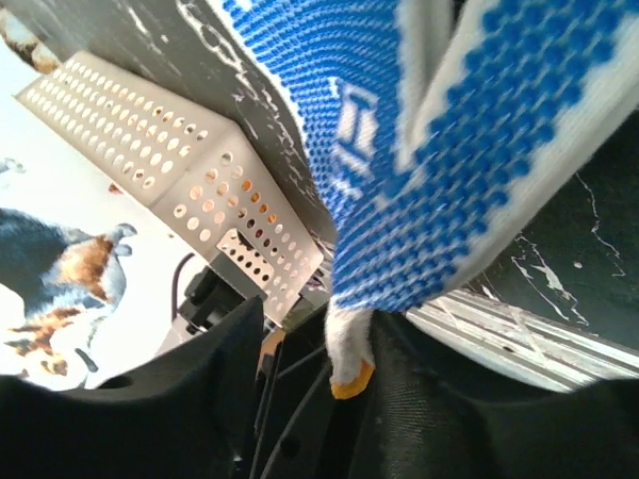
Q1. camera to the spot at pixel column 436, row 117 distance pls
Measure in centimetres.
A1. 9.5

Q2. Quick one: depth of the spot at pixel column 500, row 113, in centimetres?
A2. 8.4

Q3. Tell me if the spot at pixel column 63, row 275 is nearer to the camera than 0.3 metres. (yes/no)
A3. No.

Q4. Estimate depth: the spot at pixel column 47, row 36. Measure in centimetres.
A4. 53.0

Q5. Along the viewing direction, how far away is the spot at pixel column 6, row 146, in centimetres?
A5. 65.1

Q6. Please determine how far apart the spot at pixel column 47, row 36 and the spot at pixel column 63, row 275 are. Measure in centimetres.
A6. 38.1

